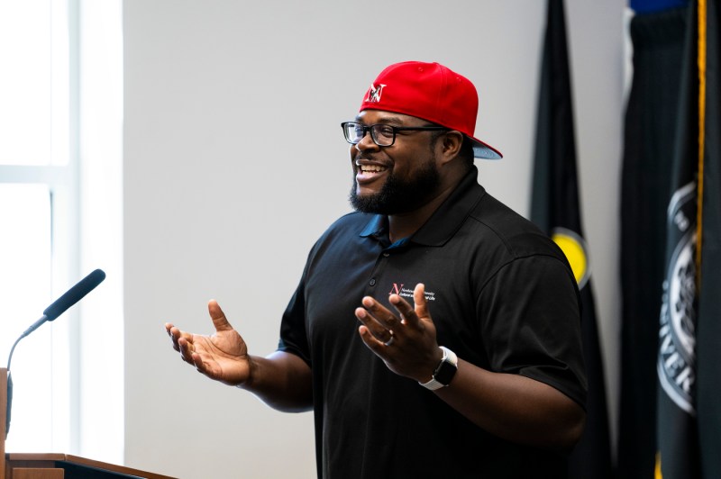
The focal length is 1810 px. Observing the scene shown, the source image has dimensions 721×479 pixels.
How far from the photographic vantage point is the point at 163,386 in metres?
5.71

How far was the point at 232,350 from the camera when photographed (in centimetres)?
397

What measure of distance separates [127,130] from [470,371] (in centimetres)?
268

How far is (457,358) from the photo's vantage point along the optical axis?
3256mm

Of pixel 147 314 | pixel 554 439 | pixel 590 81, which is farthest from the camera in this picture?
pixel 590 81

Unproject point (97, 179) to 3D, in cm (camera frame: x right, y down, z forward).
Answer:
(-89, -20, 617)

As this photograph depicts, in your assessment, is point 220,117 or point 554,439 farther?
point 220,117

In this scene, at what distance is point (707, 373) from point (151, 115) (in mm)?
1936

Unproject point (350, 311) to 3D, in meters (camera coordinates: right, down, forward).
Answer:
(-0.02, 0.16, 3.93)

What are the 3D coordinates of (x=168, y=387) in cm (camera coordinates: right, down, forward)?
(-61, 47, 572)

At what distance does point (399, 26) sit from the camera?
6.34 metres

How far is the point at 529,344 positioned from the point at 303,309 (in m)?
1.13

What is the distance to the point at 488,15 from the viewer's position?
6.59 m

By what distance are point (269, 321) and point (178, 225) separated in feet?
1.50

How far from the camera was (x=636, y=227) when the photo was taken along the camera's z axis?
6.66 meters

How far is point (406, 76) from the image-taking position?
157 inches

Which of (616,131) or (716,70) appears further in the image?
(616,131)

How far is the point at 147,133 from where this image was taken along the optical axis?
5738 millimetres

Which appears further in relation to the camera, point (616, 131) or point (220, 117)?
point (616, 131)

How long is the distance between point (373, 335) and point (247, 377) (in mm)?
977

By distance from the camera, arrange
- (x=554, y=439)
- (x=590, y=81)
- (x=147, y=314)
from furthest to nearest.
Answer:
(x=590, y=81) → (x=147, y=314) → (x=554, y=439)

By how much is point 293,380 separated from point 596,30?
3077 millimetres

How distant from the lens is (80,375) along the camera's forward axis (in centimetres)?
643
